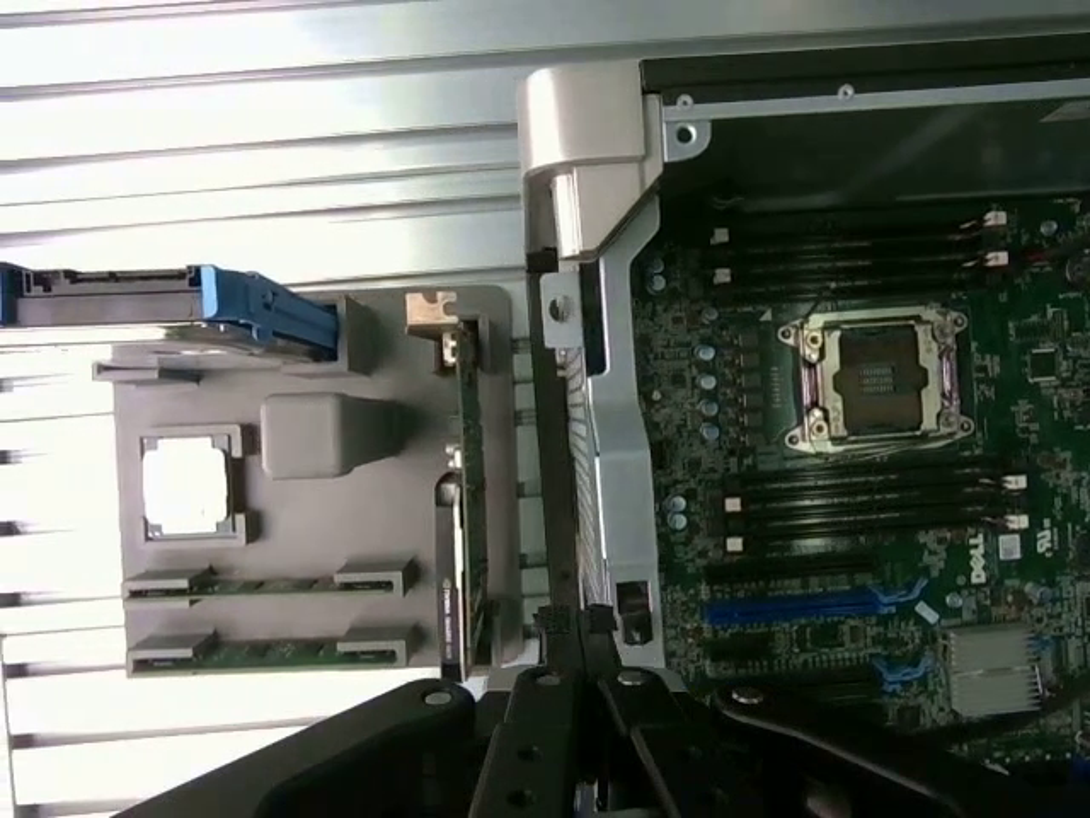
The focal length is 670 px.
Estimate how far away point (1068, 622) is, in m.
0.36
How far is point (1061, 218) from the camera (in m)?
0.36
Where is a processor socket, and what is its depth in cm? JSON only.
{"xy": [876, 367], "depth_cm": 35.3}
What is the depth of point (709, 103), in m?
0.20
